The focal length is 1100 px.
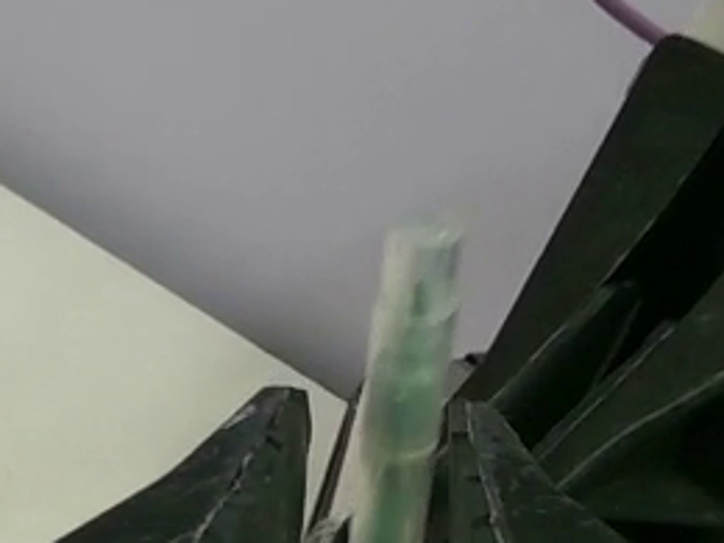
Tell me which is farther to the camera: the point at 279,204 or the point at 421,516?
the point at 279,204

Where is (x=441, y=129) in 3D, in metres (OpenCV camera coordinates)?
(0.055, -0.096, 0.749)

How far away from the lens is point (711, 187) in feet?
0.693

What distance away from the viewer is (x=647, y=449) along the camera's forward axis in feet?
0.602

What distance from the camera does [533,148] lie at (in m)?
0.744

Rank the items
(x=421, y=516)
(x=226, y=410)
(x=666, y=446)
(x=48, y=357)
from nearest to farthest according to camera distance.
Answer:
(x=421, y=516), (x=666, y=446), (x=48, y=357), (x=226, y=410)

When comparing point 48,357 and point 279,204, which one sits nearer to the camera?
point 48,357

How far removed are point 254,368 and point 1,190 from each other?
0.214 metres

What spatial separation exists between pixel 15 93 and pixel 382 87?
263 mm

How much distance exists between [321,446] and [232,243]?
16.8 centimetres

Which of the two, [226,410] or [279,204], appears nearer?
[226,410]

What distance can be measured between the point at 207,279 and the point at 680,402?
671mm

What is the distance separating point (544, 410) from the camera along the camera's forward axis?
7.67 inches

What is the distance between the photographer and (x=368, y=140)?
0.760 metres

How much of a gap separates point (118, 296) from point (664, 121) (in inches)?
23.23

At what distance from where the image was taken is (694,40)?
21.0 centimetres

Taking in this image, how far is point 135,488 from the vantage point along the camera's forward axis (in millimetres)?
621

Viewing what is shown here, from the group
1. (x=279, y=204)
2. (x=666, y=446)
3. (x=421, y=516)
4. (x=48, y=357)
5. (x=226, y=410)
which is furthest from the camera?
(x=279, y=204)

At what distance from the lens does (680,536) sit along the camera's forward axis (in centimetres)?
20.0

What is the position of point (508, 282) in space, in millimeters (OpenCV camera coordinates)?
(106, 8, 788)

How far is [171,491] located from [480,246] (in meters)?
0.684

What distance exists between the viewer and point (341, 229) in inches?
31.21

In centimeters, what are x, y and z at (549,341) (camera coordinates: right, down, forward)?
(3.3, 1.2, 19.0)
